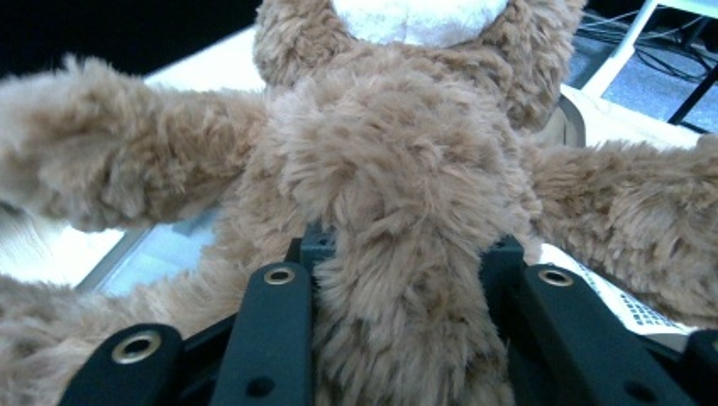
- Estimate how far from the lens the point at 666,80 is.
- about 148 centimeters
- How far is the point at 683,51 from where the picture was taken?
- about 158 centimeters
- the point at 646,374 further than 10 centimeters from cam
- no
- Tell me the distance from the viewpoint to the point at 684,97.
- about 142 centimeters
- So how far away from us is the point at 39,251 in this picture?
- about 29 centimeters
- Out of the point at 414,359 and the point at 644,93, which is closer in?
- the point at 414,359
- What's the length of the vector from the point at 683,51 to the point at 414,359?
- about 218 centimeters
